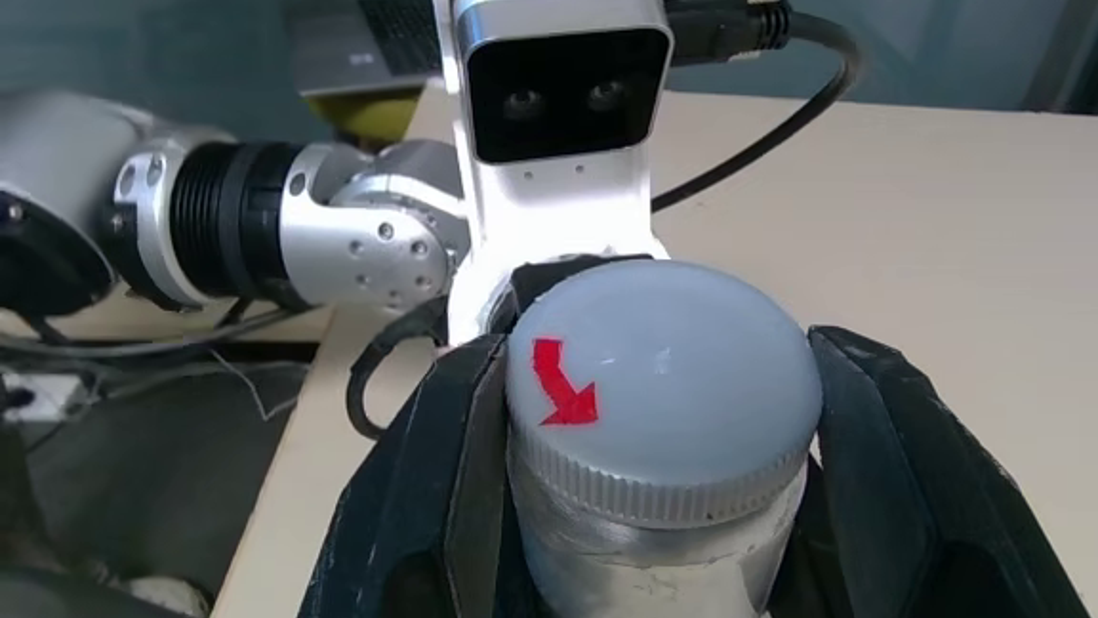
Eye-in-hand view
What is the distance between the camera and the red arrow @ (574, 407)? Roughly 4.4 inches.
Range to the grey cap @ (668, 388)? Looks like 4.6 inches.
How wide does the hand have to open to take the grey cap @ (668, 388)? Roughly 1.9 inches.
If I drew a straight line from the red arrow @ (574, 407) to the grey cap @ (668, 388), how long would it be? Estimated: 0.6 inches.
